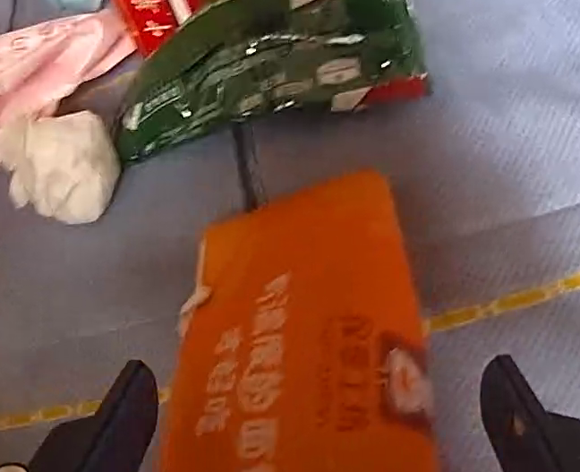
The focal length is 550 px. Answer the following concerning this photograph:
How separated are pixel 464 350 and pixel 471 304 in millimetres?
14

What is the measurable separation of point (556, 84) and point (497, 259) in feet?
0.238

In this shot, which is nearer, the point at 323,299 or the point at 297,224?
the point at 323,299

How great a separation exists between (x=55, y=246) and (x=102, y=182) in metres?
0.039

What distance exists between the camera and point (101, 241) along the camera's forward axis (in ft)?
0.707

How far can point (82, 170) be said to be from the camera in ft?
0.682

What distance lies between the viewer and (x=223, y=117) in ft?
0.653

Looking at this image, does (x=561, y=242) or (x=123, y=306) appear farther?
(x=123, y=306)

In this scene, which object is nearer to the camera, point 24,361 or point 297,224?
point 297,224

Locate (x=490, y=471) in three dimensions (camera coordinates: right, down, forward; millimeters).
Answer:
(54, 64, 133)

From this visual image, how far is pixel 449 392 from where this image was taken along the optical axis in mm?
147

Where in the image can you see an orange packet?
(304, 433)

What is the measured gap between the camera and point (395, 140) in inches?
7.48

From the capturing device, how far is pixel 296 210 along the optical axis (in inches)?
6.66

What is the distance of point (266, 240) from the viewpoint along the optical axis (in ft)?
0.550

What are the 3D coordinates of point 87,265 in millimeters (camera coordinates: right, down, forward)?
(-82, 12, 213)

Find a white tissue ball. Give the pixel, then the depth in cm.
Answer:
(62, 163), 20.6 cm

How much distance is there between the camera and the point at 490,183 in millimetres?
170

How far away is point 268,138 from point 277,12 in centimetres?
5.0

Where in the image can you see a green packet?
[277,64]
